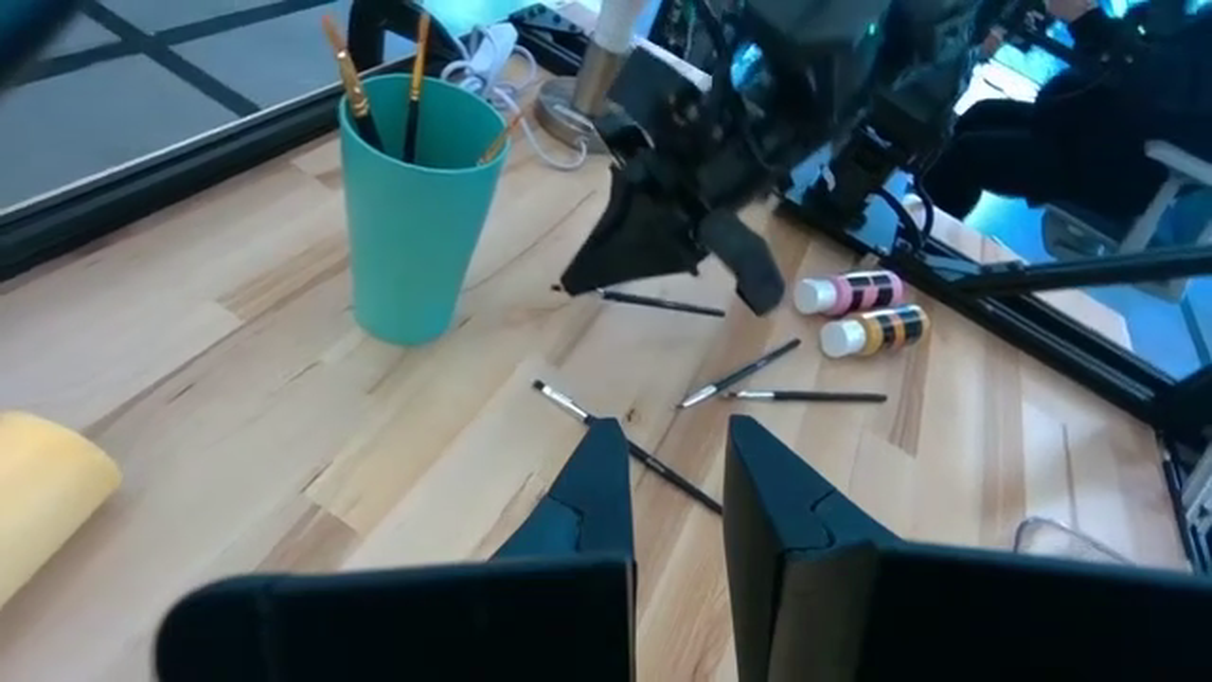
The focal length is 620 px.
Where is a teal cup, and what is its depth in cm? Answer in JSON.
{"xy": [419, 201], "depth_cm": 27.4}
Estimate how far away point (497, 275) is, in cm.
41.9
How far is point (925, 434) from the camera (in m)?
0.457
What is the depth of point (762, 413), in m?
0.417
